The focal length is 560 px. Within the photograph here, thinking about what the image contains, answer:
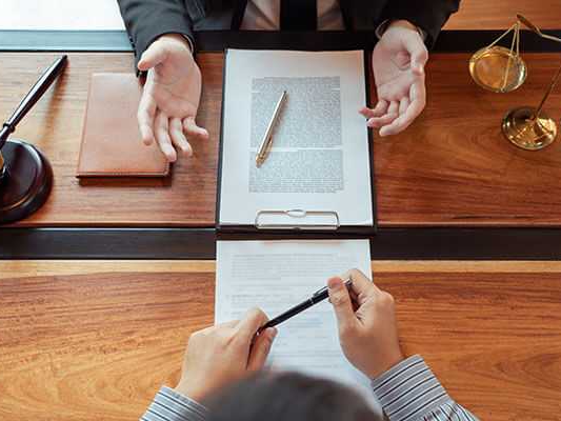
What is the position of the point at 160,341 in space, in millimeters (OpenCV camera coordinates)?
(-177, 193, 819)

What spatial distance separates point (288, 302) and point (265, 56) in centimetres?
46

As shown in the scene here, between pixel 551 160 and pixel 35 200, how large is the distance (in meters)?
0.86

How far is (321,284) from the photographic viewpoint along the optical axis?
85 cm

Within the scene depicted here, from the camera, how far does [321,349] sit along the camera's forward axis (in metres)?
0.81

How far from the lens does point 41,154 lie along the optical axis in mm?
925

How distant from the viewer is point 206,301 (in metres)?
0.84

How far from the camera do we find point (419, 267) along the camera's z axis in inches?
34.2

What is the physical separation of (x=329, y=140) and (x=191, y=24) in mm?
360

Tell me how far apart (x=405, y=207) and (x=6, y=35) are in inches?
31.7

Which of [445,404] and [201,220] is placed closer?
[445,404]

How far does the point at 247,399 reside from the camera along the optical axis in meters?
0.48

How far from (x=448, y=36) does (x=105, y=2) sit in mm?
785

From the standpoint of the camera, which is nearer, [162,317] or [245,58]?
[162,317]

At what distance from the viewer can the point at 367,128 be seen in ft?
3.14

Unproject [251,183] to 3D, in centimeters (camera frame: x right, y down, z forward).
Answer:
(-5, -4, 91)

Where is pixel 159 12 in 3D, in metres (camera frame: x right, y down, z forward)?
(-0.22, -0.36, 1.01)

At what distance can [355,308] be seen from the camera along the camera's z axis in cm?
82

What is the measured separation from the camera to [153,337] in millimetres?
822

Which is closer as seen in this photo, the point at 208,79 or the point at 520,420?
the point at 520,420

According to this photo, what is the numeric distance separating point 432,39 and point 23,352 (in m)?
0.86
